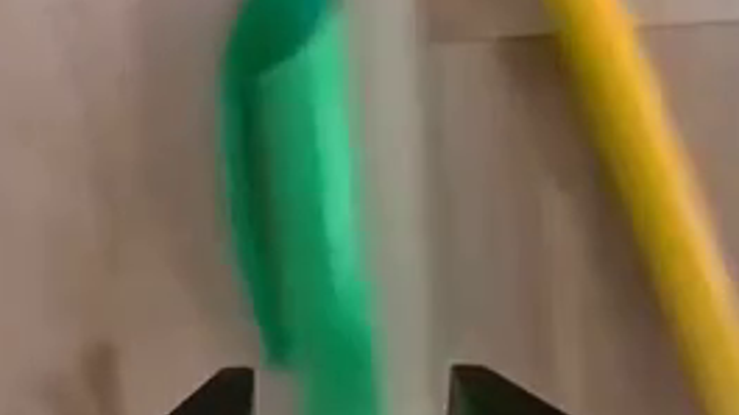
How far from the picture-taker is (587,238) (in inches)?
4.77

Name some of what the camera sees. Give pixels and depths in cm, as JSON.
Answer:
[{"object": "green pen", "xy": [310, 224], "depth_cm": 11.4}]

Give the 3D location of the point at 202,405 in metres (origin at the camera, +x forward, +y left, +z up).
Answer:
(0.090, 0.017, -0.020)

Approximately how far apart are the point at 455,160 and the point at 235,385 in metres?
0.043

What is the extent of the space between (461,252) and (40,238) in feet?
0.189

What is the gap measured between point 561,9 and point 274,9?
0.114 ft

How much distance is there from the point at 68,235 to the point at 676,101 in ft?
0.267

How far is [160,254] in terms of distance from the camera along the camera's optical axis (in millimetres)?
122

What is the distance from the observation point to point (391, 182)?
0.394 feet

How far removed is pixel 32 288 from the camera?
4.83 inches

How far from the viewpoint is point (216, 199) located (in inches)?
4.74

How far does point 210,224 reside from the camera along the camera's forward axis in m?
0.121

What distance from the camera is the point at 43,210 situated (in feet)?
0.396

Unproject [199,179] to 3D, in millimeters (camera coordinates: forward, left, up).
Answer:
(120, 23, 4)

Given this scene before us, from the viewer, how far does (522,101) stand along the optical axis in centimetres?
11.8
